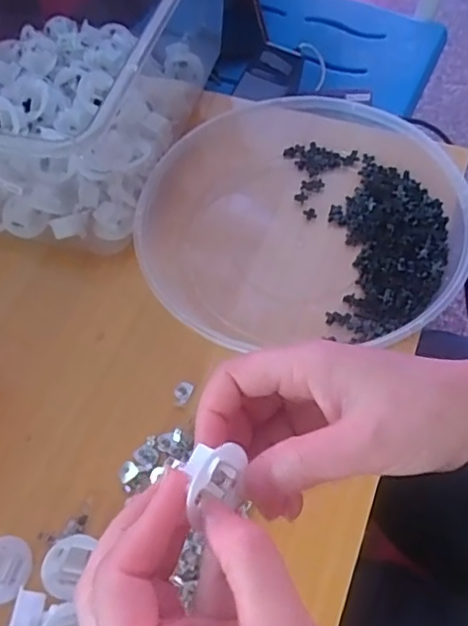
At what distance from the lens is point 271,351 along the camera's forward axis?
0.805ft

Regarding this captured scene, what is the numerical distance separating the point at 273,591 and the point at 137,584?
1.73 inches

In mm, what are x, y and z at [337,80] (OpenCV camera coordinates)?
(128, -288, 695)

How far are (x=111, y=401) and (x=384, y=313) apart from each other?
0.645 ft

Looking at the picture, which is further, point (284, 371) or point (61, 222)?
point (61, 222)

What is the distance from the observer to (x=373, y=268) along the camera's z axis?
0.41 m

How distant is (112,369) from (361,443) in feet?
0.76

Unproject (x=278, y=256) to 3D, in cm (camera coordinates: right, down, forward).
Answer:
(3.5, -4.3, 43.6)

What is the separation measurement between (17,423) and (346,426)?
27.1 centimetres

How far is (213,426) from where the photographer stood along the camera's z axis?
24.0 cm

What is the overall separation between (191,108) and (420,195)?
9.31 inches

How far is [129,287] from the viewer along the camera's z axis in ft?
1.38

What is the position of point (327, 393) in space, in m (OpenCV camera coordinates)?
(0.039, 0.033, 0.237)

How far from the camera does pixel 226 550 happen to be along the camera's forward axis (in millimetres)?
195

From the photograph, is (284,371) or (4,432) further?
(4,432)

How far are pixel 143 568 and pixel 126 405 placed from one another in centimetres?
20.2

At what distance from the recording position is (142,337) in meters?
0.41

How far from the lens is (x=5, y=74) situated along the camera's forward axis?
0.54 m

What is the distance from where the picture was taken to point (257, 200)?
0.46 metres

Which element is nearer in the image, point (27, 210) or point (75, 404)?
point (75, 404)

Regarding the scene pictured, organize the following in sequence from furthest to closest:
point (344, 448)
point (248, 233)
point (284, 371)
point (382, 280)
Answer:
point (248, 233)
point (382, 280)
point (284, 371)
point (344, 448)

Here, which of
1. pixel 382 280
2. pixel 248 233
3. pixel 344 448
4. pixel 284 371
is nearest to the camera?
pixel 344 448

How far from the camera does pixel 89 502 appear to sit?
0.35 meters
